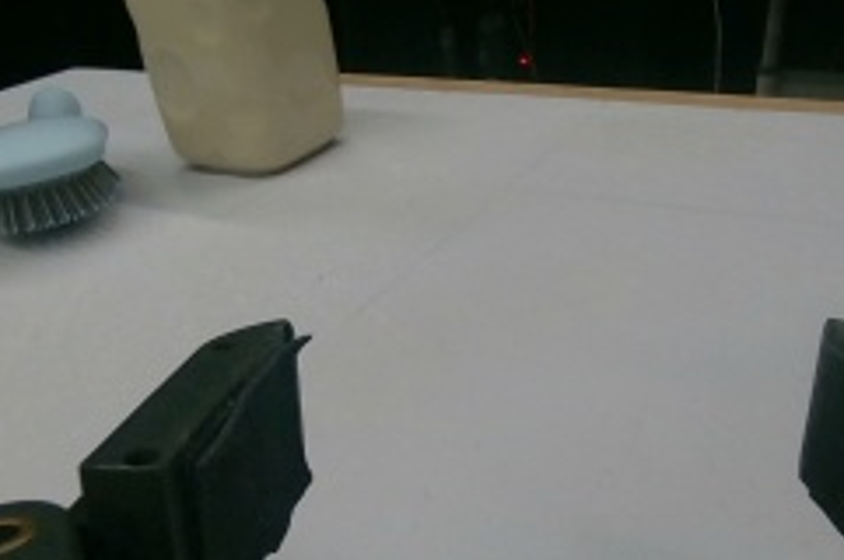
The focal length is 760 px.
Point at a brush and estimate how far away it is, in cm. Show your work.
Location: (33, 169)
Opposite edges: (1, 126), (71, 223)
Size in pixels = √((71 − 1)² + (223 − 126)²) = 120 px
Physical size ≈ 5.4 cm
Distance from the camera = focal length × physical size / size in pixels = 760 × 5.4 / 120 = 34.2 cm
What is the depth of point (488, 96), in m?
0.52
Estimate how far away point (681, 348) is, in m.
0.24
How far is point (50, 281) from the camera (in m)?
0.32
